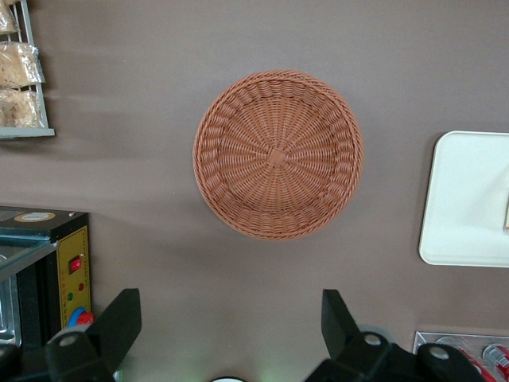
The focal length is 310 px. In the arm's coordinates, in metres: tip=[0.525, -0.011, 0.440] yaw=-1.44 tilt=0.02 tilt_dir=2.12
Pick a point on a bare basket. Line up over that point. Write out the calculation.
Bare basket: at (278, 155)
Where the gripper would land: (253, 183)
Offset right in the picture ≈ 0.049 m
Offset up in the picture ≈ 0.052 m
Picture right, in the arm's axes = (cos(yaw), sin(yaw)) = (cos(-1.44), sin(-1.44)) = (0.130, -0.991)
Picture up, in the arm's axes = (-sin(yaw), cos(yaw)) = (0.991, 0.130)
Move = offset right × picture right + offset up × picture up = 0.049 × (0.130, -0.991) + 0.052 × (0.991, 0.130) = (0.058, -0.042) m
New position = tip + move = (0.525, -0.011) + (0.058, -0.042) = (0.583, -0.053) m
Distance to move = √(0.058² + (-0.042)²) = 0.072 m
Lined up already (within 0.02 m)? 0.072 ≥ 0.02, so no
